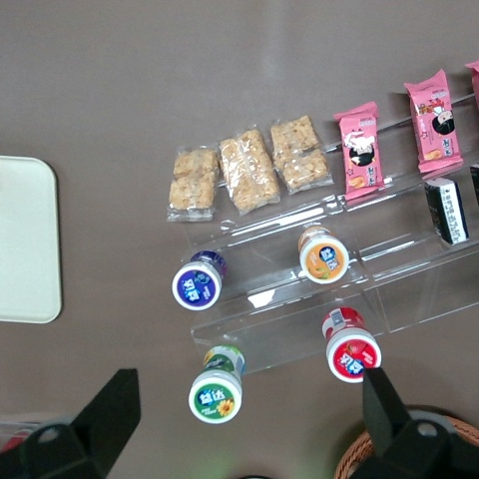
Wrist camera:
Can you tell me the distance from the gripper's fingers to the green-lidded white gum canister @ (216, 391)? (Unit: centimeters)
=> 27.3 cm.
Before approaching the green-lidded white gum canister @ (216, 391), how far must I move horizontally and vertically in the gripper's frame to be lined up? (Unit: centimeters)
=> Left by 5.7 cm, down by 13.6 cm.
